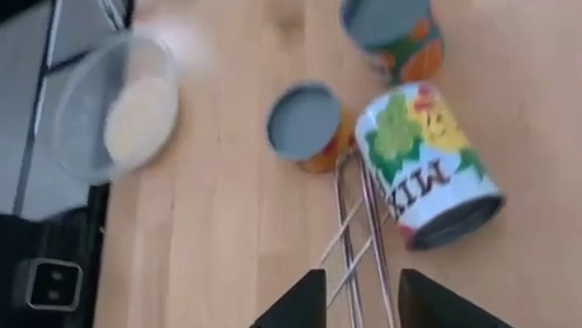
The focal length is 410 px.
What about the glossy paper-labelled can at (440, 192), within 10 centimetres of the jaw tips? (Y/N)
N

